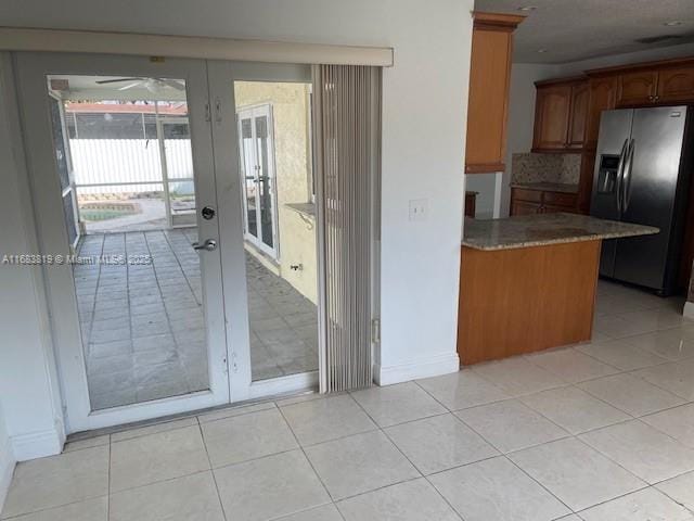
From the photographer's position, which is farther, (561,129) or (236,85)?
(561,129)

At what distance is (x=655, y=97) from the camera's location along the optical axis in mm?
4867

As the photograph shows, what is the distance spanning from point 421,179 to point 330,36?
3.11ft

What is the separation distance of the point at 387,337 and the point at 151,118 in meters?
1.83

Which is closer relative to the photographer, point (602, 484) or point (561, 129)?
point (602, 484)

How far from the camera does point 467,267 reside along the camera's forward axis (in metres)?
3.37

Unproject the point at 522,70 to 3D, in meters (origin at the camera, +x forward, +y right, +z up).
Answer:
(6.41, 2.21, 2.40)

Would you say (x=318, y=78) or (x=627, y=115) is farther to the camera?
(x=627, y=115)

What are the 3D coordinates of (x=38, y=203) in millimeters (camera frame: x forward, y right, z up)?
(2395, -1451, 268)

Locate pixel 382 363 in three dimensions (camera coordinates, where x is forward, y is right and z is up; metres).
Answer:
(3.21, 0.22, -0.65)

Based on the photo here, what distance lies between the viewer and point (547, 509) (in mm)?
2139

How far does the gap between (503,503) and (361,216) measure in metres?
1.63

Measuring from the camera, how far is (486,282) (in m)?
3.45

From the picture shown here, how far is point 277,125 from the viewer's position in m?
2.82

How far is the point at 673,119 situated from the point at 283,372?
408 cm

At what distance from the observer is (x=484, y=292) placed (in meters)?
3.46

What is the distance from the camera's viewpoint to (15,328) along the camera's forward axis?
238cm

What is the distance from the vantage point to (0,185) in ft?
7.34

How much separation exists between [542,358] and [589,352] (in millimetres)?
388

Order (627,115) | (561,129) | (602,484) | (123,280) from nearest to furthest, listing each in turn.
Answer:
(602,484)
(123,280)
(627,115)
(561,129)

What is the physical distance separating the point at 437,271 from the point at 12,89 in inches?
95.3

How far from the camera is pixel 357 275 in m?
3.04

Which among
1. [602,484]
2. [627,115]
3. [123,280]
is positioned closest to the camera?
[602,484]
